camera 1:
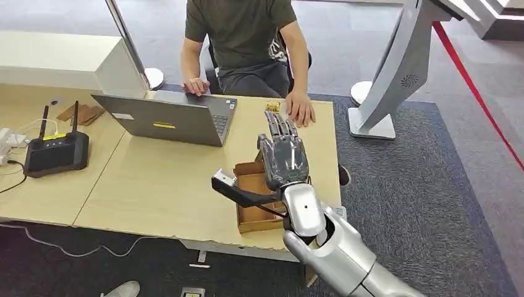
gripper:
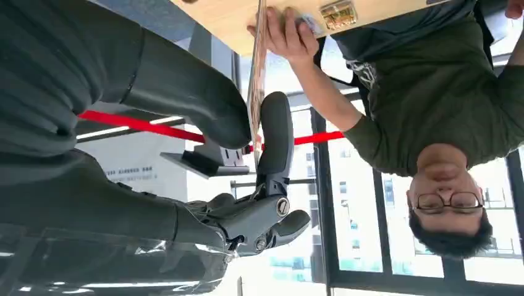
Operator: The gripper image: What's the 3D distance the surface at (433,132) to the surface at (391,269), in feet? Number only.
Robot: 8.8
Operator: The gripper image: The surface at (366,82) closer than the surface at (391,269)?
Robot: yes
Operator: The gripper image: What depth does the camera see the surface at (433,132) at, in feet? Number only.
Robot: 2.3
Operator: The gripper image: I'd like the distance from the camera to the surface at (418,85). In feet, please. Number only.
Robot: 2.4
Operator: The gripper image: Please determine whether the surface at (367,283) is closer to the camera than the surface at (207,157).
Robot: no
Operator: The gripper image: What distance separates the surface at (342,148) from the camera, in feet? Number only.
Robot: 10.5
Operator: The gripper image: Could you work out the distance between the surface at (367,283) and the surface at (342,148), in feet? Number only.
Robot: 5.0
